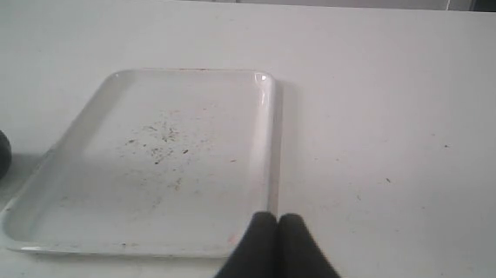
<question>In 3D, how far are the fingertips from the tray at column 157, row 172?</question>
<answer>Around 10.8 inches, I'd say.</answer>
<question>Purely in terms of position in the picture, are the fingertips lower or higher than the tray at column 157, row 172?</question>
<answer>In the picture, the fingertips appear lower than the tray at column 157, row 172.</answer>
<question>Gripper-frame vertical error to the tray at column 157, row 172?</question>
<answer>Shift 3.6 inches down.</answer>
